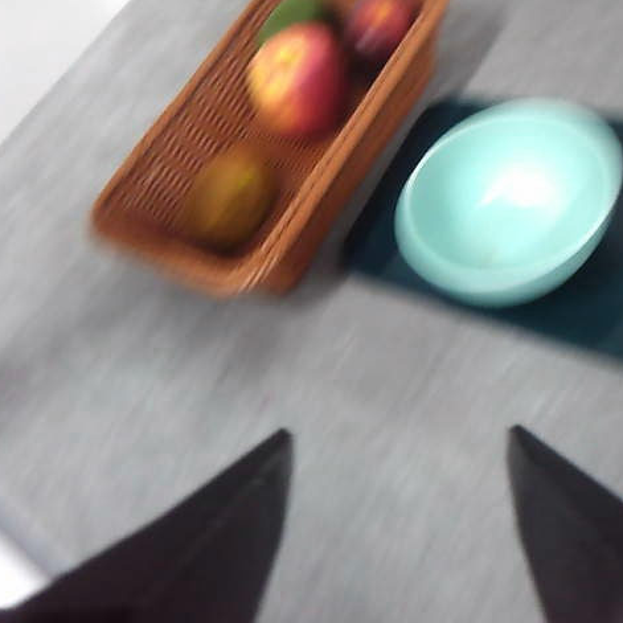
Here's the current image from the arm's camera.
The gripper's vertical error to the red-and-yellow apple near 298,77, expressed in its own frame, is 6.8 cm up.
The separation between the fingertips and the golden oval fruit near 232,196 measures 34.8 cm.
The left/right displacement of the red-and-yellow apple near 298,77 relative to the tool tip is 7.2 cm left.
The red-and-yellow apple near 298,77 lies ahead of the gripper tips, along the gripper axis, by 36.4 cm.
